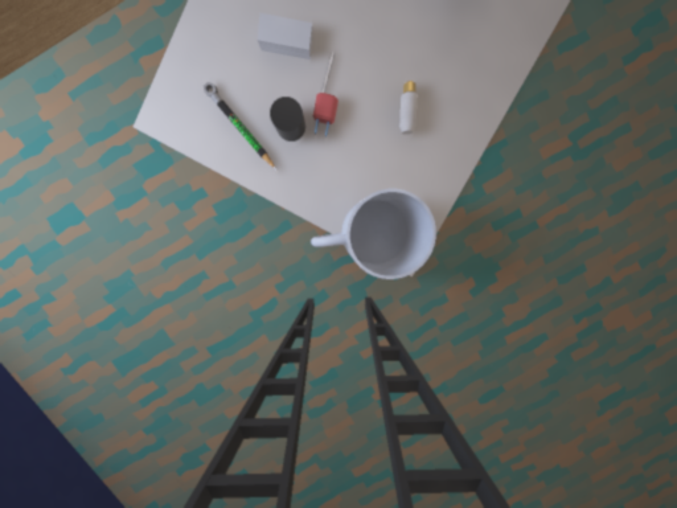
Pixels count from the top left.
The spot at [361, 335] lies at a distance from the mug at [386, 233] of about 141 millimetres.
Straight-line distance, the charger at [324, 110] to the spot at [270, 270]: 201 millimetres.
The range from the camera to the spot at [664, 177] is 315 millimetres.
